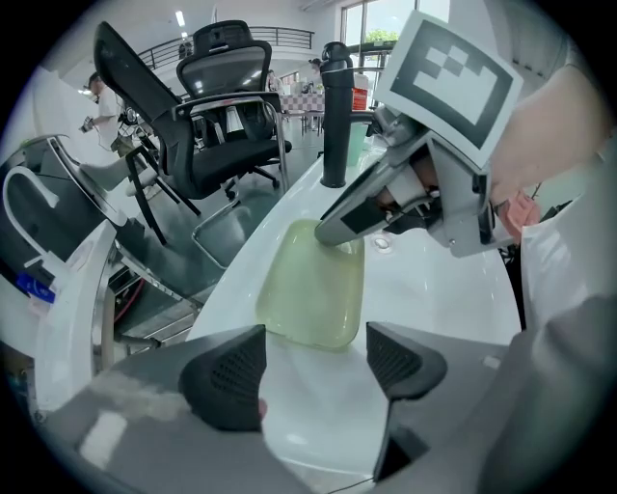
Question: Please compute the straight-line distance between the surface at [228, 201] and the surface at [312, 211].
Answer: 112.1 cm

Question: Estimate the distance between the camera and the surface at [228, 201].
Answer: 103.1 cm

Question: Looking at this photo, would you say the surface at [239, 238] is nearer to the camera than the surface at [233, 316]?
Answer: no

